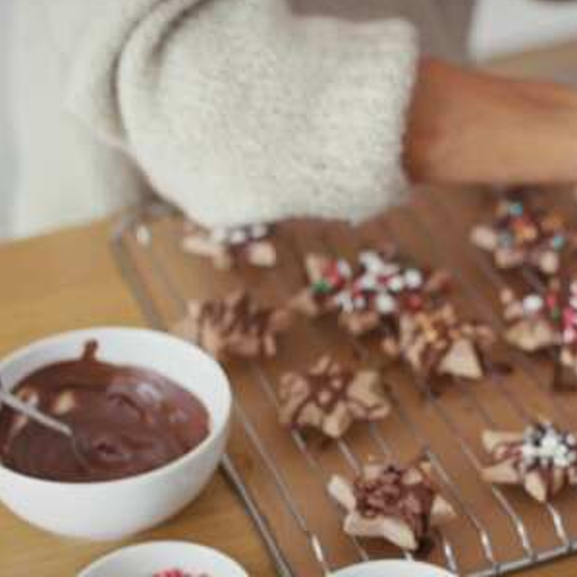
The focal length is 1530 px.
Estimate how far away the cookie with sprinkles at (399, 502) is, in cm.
104.8
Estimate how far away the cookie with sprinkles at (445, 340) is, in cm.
121.4
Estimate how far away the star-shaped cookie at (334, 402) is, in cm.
115.8
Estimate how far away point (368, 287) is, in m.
1.276
